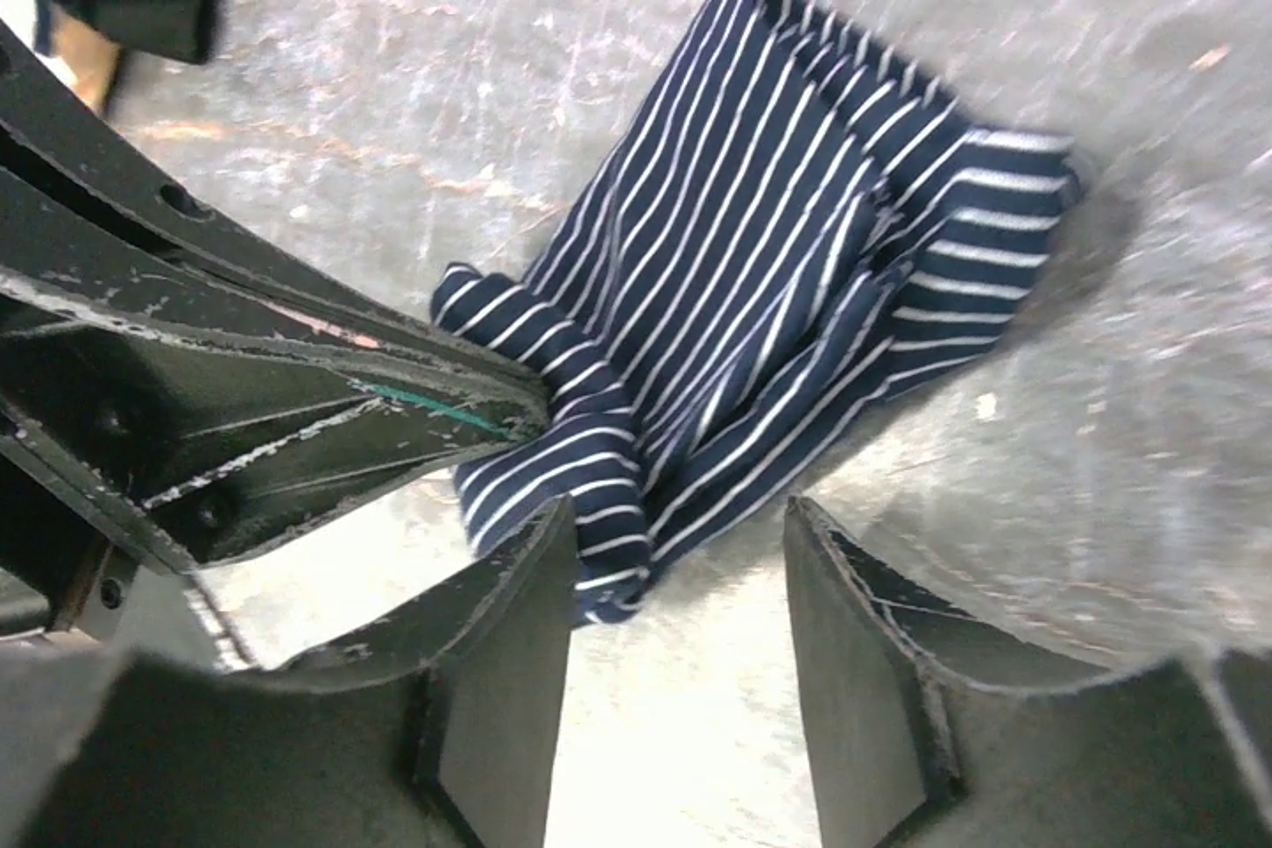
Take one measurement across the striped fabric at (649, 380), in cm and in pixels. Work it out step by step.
Real size ≈ 14.2 cm
Edges: (487, 548), (936, 83)
Size in pixels = √((936 - 487)² + (548 - 83)²) = 646 px
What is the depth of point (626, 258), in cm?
19.5
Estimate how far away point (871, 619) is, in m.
0.086
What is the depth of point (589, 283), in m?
0.202
